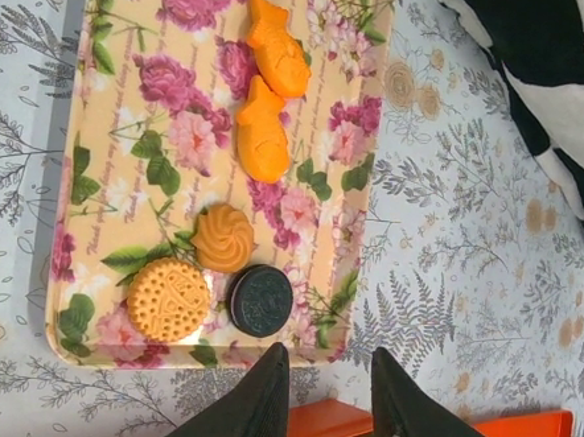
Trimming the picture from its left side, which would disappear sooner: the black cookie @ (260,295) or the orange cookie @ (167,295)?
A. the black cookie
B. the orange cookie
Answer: B
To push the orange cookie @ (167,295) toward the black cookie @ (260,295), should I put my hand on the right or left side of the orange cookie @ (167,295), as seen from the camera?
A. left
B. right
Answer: A
